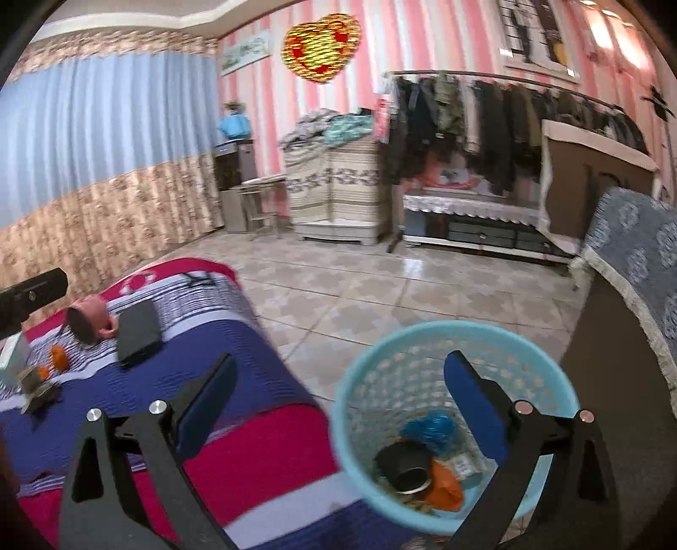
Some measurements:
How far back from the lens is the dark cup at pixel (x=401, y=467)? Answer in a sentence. It's about 0.28 m away.
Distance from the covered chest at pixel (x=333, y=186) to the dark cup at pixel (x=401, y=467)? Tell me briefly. Around 1.84 m.
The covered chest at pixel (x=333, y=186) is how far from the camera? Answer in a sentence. Its depth is about 1.85 m.
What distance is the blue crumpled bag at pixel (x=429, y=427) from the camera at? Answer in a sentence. Its depth is about 0.32 m.
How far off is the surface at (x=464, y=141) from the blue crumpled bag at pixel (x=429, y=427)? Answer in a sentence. That's roughly 1.66 m.
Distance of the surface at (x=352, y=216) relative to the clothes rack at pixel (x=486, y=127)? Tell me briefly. About 1.16 m apart.
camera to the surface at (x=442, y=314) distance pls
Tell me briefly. 1.13 m from the camera.
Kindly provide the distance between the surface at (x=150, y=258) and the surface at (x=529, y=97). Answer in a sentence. They're about 3.43 m apart.
